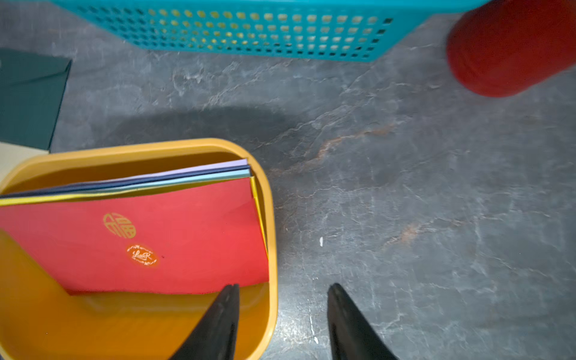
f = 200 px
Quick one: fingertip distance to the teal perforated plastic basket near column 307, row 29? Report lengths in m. Around 0.174 metres, I'd say.
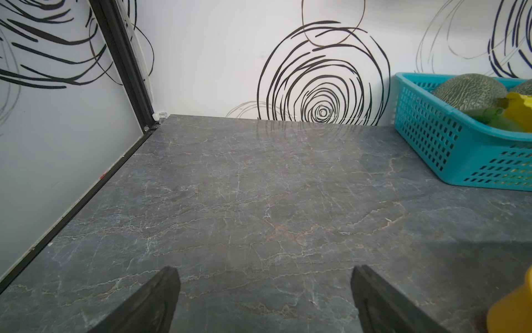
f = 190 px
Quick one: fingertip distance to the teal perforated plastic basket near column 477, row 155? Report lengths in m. Around 0.335 metres, I'd say.
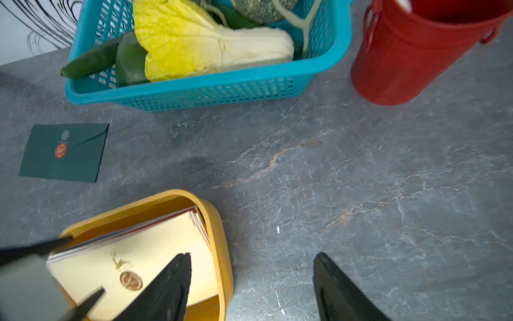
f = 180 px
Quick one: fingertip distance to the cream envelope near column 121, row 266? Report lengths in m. Around 0.212 metres, I'd say.
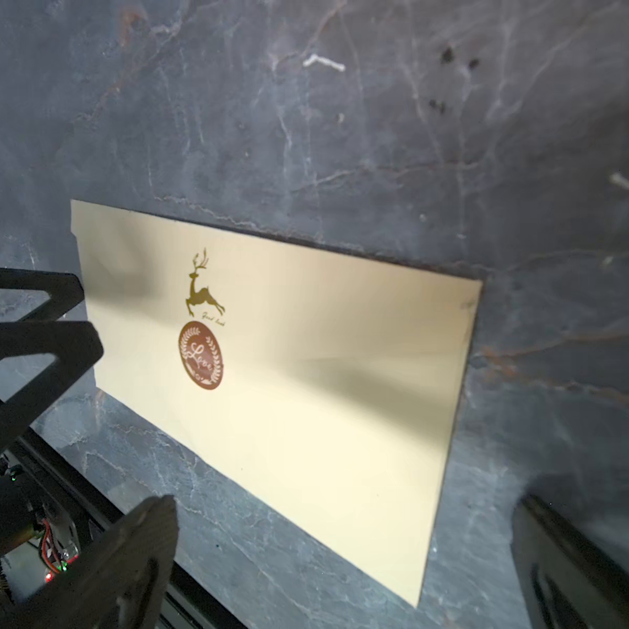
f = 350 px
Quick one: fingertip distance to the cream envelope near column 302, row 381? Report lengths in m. Around 0.047 metres, I'd say.
